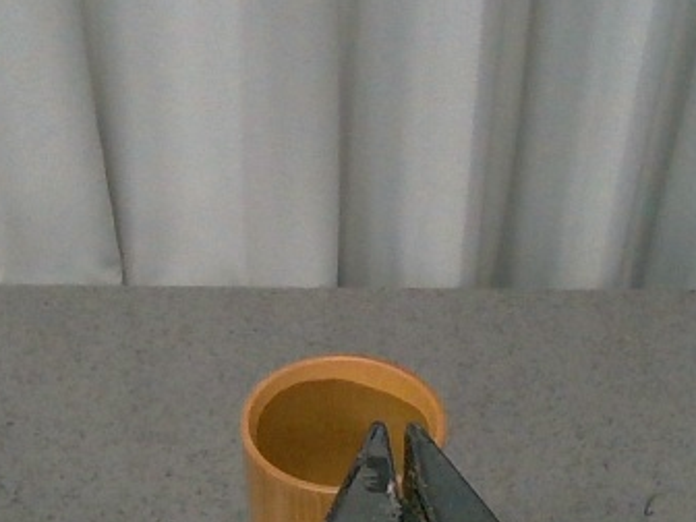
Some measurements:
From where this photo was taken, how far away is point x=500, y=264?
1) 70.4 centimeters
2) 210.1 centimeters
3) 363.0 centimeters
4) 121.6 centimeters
1

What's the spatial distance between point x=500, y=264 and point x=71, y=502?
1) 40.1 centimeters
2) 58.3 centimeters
1

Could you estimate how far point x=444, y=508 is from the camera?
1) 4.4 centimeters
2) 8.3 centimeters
2

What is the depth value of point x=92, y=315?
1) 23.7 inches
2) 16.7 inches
1

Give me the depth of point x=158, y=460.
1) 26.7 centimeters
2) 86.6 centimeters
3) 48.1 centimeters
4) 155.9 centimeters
3

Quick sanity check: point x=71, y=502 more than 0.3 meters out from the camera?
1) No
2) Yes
2

